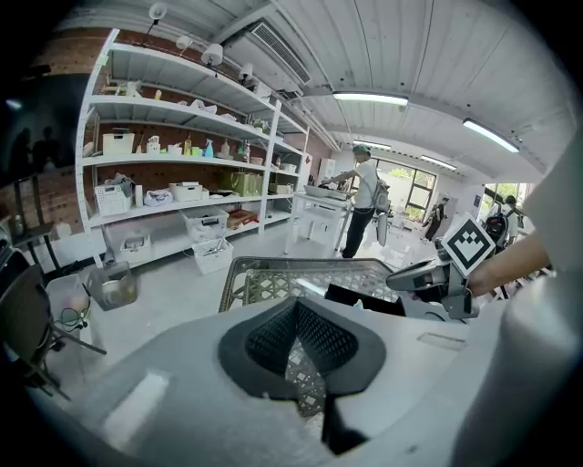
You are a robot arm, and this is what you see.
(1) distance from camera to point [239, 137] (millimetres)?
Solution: 1705 millimetres
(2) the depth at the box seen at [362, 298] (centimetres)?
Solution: 30.9 centimetres
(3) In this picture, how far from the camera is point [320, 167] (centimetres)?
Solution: 485.4 centimetres
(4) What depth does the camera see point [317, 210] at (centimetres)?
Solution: 173.2 centimetres
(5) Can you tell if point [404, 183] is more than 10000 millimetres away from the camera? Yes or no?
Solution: no
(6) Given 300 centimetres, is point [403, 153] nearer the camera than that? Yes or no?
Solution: no
